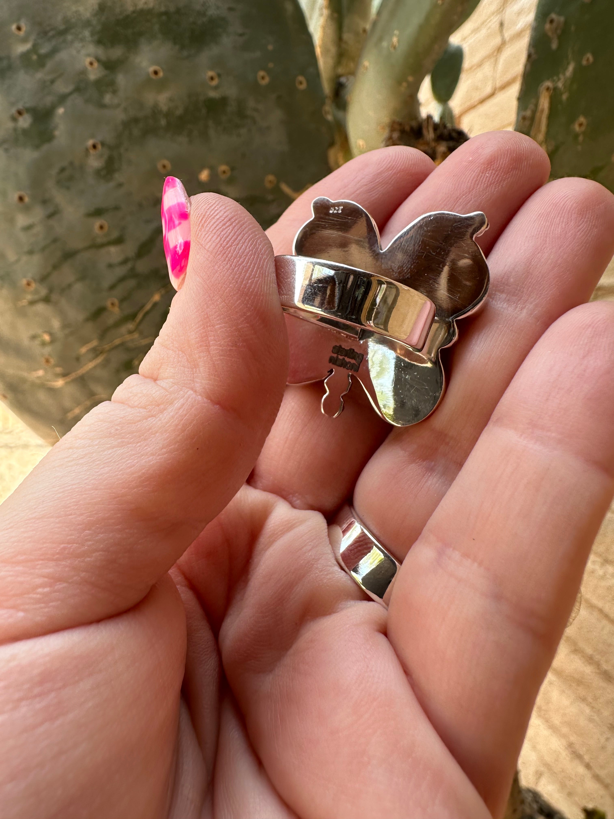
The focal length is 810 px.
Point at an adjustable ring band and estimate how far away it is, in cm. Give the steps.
Location: (354, 300)
Opposite edges: (277, 275), (430, 324)
Size in pixels = √((430 - 277)² + (324 - 275)²) = 161 px
True size ≈ 2.1 cm
Depth = focal length × true size / size in pixels = 810 × 2.1 / 161 = 10.6 cm
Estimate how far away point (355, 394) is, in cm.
12.6
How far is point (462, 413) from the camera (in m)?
0.112
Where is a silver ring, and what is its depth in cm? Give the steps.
Location: (363, 556)
Opposite edges: (336, 515), (390, 599)
Size in pixels = √((390 - 336)² + (599 - 515)²) = 100 px
True size ≈ 1.4 cm
Depth = focal length × true size / size in pixels = 810 × 1.4 / 100 = 11.3 cm
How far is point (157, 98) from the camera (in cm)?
13.8
